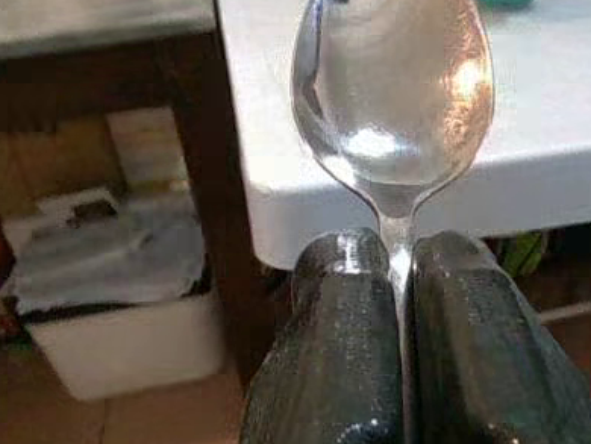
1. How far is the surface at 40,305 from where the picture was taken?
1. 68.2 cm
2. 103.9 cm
2.
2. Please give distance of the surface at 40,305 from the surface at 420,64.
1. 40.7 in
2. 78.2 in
1.
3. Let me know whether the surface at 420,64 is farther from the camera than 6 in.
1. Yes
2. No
2.
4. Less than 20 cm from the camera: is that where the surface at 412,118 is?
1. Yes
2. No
1.
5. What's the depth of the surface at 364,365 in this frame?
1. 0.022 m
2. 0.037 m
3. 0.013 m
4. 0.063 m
4.
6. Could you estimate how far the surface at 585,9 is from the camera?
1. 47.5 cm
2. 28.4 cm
1.
